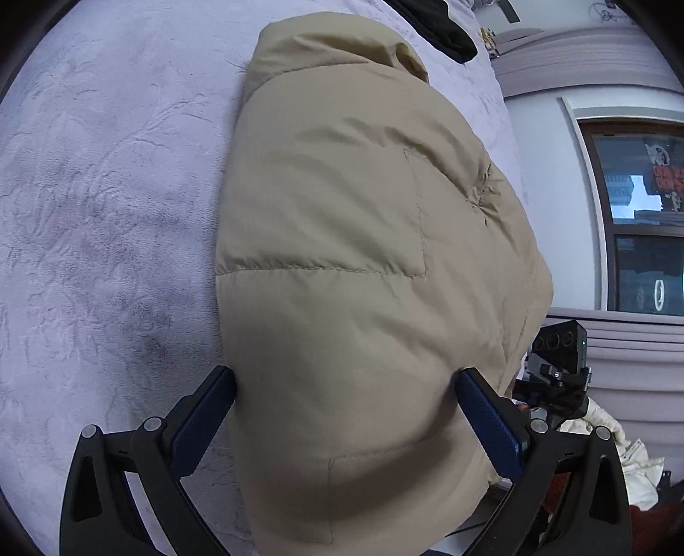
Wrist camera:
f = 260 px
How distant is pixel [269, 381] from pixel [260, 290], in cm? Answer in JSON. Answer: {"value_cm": 3.5}
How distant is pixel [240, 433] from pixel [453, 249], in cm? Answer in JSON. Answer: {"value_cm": 12.8}
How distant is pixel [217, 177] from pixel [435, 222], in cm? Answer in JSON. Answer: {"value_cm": 13.6}
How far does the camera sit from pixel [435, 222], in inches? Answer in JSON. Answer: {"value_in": 4.1}
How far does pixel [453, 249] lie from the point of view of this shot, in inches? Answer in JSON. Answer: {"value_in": 4.2}
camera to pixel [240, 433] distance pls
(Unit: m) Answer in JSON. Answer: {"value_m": 0.105}
